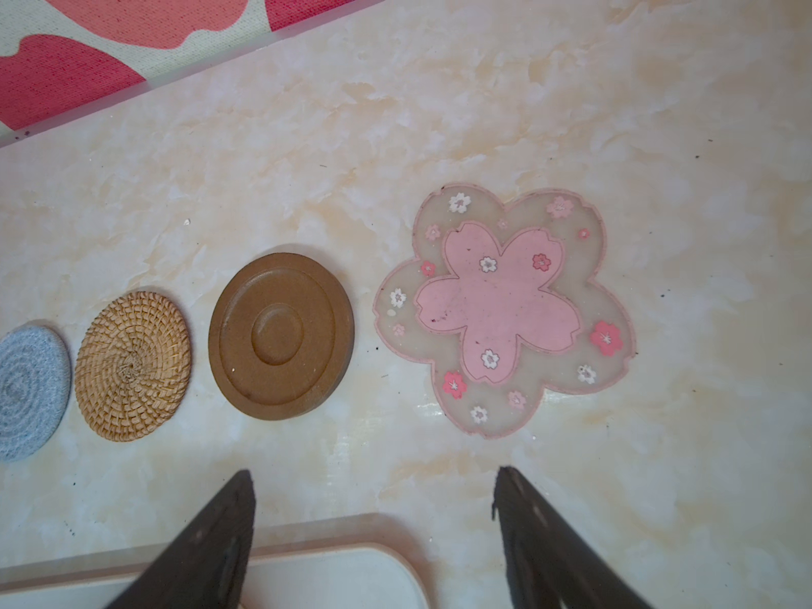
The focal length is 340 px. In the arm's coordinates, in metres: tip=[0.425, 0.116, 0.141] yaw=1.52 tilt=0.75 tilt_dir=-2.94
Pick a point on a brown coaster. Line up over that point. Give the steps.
Brown coaster: pixel (283, 330)
Spot straight below the gripper: (419, 440)
Gap right in the image ≈ -0.092 m
Gap up in the image ≈ 0.066 m
Image right, in the arm's axes = (cos(yaw), sin(yaw)) = (cos(1.52), sin(1.52)) = (0.051, 0.999)
Image up, in the arm's axes = (-sin(yaw), cos(yaw)) = (-0.999, 0.051)
Move = gap right × image right + gap up × image up = -0.092 × (0.051, 0.999) + 0.066 × (-0.999, 0.051) = (-0.071, -0.089) m
New position = tip + move = (0.425, 0.116) + (-0.071, -0.089) = (0.354, 0.027) m
Distance to move = √((-0.071)² + (-0.089)²) = 0.114 m
Already lined up (within 0.02 m)? 0.114 ≥ 0.02, so no
